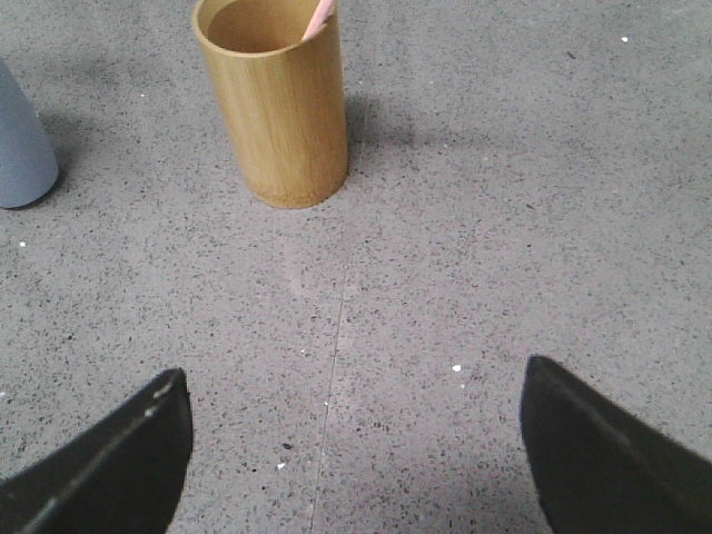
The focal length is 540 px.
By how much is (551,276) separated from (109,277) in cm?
29.0

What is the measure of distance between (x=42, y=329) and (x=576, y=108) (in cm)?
41.4

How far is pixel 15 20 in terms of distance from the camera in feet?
1.775

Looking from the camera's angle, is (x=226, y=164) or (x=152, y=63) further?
(x=152, y=63)

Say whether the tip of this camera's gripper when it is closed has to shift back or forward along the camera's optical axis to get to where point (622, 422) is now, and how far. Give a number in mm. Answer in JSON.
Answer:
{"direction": "back", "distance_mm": 31}

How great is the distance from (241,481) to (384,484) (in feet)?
0.248

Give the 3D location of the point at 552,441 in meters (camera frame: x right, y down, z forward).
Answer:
(0.035, 0.034, 0.101)

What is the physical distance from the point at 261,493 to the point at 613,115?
0.368 m

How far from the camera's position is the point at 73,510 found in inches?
2.74

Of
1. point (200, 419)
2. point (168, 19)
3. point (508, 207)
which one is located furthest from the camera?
point (168, 19)

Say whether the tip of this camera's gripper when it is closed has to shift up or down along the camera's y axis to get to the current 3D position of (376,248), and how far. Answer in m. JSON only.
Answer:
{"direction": "up", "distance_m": 0.036}

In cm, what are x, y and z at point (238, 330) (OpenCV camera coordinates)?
(-7.6, 4.7, 33.9)

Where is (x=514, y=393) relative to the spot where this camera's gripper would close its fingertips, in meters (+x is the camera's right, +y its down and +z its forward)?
(0.086, 0.046, 0.191)

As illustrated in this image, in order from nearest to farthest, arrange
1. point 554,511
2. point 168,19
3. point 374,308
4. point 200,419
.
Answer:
1. point 554,511
2. point 200,419
3. point 374,308
4. point 168,19

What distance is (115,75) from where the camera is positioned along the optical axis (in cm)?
48.5

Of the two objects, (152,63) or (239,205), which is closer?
(239,205)

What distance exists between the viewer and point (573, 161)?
1.316ft

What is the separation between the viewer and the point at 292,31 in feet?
1.126

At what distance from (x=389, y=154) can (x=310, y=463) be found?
23.0 centimetres

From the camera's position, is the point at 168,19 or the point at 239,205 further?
the point at 168,19

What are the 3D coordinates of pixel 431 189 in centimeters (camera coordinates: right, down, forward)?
(5.1, -4.8, 39.4)

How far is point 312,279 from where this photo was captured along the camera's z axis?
35.7 cm

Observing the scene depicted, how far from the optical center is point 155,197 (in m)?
0.404

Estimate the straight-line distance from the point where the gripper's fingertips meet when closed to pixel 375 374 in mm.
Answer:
205

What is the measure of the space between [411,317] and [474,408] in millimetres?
66

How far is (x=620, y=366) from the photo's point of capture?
1.029 feet

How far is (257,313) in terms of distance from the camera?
1.133 feet
